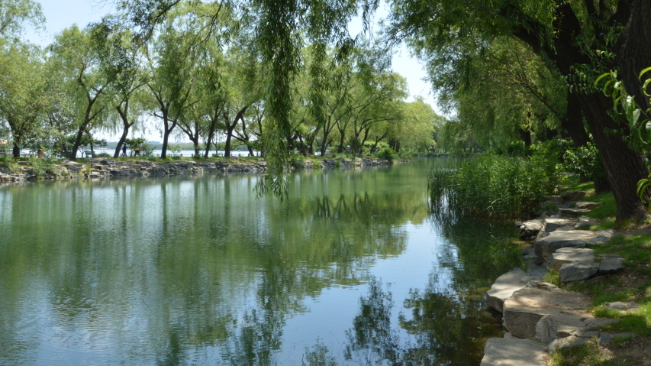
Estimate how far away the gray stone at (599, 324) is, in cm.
462.7
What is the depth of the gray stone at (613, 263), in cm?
613.7
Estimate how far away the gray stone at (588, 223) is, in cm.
925.4
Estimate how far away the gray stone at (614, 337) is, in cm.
419.9
